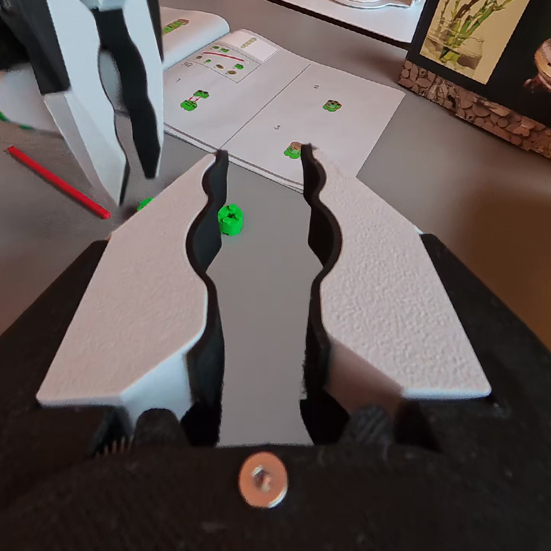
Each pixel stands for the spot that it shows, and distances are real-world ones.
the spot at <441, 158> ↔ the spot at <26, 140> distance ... 305 millimeters
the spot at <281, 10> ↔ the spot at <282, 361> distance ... 424 millimeters
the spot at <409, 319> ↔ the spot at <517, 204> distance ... 265 millimeters
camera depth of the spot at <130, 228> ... 97 millimeters
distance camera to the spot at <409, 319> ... 78 millimeters
